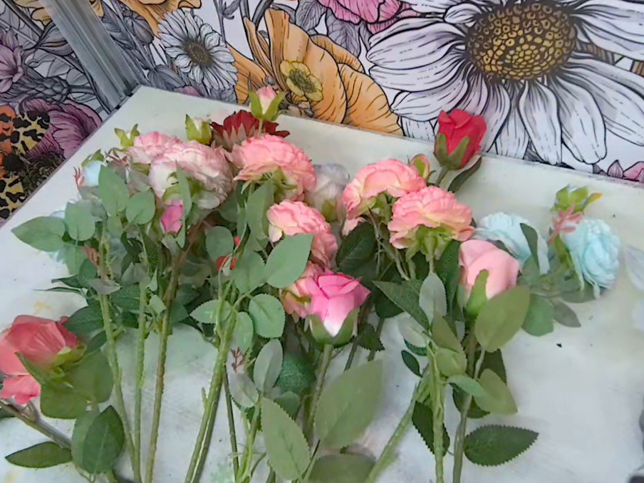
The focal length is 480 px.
- depth check: the surface at 137,471 vs the surface at 241,157, which is farther
= surface at 241,157
- Distance from the surface at 452,150 to the surface at 424,397 in meters? Digits only.
= 0.245
- How much more distant than the surface at 299,355 is the surface at 67,306 in meters? Digits only.
= 0.142
- which is nearer, the surface at 452,150 or the surface at 509,365
= surface at 509,365
- How far does the camera sit from the surface at 424,397 in meters? Digits only.
= 0.389
